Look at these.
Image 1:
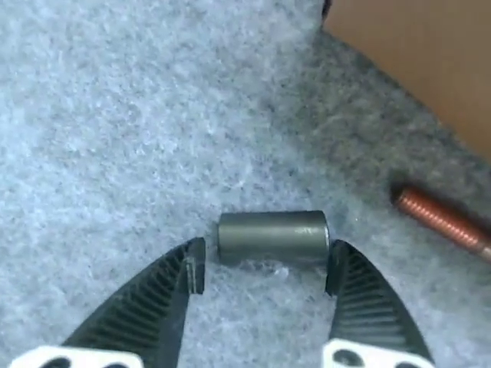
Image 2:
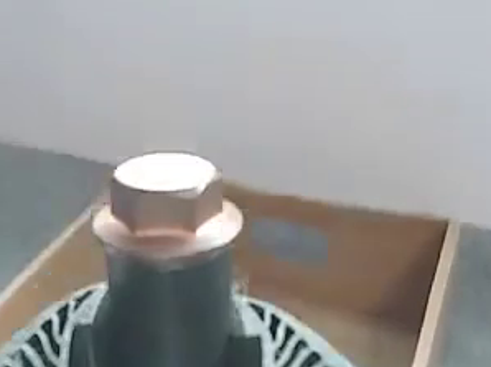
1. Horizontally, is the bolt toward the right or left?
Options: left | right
left
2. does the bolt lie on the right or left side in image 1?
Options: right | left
right
